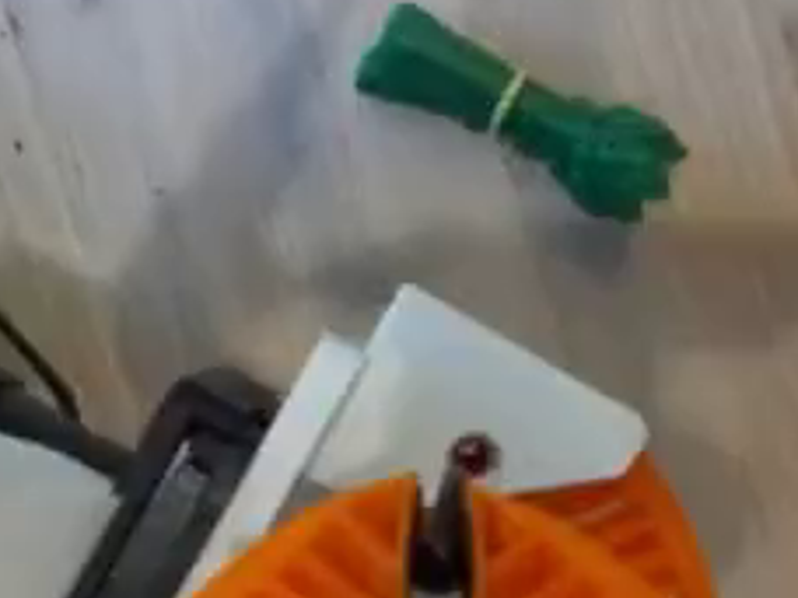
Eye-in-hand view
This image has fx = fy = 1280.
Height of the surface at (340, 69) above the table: 0.0 inches
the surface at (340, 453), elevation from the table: 7.3 inches
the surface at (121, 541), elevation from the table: 7.5 inches
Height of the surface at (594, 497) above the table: 6.9 inches
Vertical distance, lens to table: 16.2 inches
